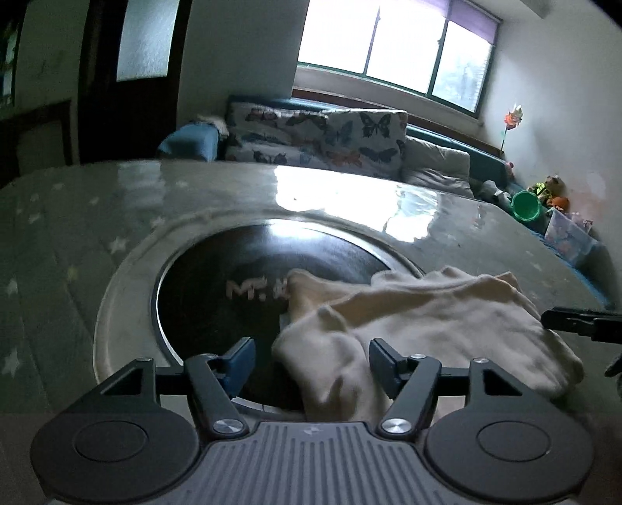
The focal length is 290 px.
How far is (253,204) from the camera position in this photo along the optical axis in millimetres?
377

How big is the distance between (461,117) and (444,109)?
231mm

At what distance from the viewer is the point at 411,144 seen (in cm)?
177.4

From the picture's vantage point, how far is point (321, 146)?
1655mm

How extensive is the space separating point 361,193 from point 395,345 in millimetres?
345

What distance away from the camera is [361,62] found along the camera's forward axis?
2.128 m

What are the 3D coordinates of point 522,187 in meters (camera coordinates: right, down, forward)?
(1.845, -0.770, 1.991)

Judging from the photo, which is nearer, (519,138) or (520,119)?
(520,119)

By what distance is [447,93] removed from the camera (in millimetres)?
2343

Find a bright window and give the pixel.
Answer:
(397,51)

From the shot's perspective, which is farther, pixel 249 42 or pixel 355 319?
pixel 249 42

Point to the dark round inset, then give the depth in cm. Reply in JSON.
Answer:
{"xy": [233, 280], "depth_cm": 25.4}

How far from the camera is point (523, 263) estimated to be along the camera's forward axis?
414mm

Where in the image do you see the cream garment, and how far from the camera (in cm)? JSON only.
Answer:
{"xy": [428, 330], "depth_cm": 21.7}

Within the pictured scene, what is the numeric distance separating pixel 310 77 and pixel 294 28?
0.697m

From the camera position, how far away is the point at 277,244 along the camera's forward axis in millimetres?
313

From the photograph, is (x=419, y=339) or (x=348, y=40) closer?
(x=419, y=339)

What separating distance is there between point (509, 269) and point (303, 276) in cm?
34.6

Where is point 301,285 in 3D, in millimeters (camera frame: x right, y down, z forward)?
(-9, 9, 236)

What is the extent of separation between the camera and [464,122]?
7.998 feet
